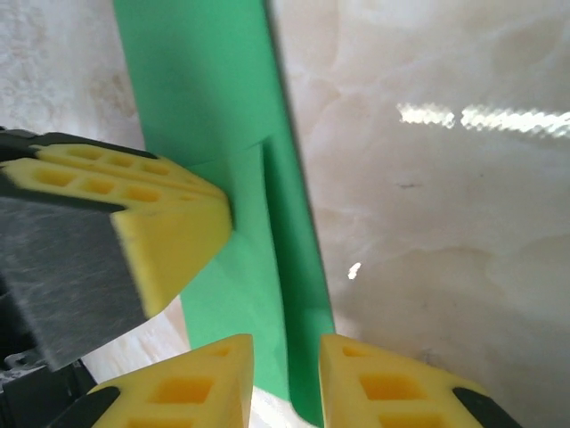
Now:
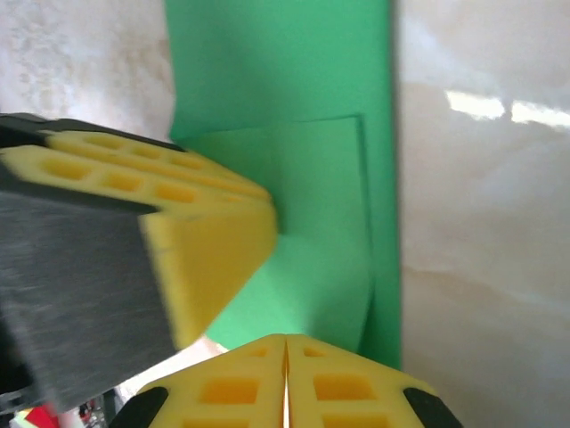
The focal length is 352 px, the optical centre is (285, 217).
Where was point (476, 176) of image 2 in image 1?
[307, 133]
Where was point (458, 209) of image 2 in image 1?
[302, 159]
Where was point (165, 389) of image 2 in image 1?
on the gripper
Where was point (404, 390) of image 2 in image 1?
on the gripper
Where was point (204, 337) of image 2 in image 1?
[171, 321]
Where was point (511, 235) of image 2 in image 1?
[332, 169]
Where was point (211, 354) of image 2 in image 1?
[178, 335]
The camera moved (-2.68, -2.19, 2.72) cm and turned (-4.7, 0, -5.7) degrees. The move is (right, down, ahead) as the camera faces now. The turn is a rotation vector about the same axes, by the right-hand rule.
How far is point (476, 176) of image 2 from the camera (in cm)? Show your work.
Match in image 1: (307, 133)
Lens distortion: small
Corrected for the turn = (307, 133) rotated by (4.7, 0, 5.7) degrees = (317, 105)
Parallax in x = 317 - 476 = -159 px
Pixels from centre = 317 - 285 = 32 px
Depth = (focal length · move right - pixels from centre · move ahead) / parallax = (352 · (-2.68) - 32 · 2.72) / (-159) = (-943.36 - 87.04) / (-159) = -1030.4 / (-159) = 6.5 cm
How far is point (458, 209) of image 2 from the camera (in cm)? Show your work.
Match in image 1: (302, 159)
Lens distortion: small
Corrected for the turn = (302, 159) rotated by (4.7, 0, 5.7) degrees = (310, 131)
Parallax in x = 310 - 458 = -148 px
Pixels from centre = 310 - 285 = 25 px
Depth = (focal length · move right - pixels from centre · move ahead) / parallax = (352 · (-2.68) - 25 · 2.72) / (-148) = (-943.36 - 68) / (-148) = -1011.36 / (-148) = 6.8 cm
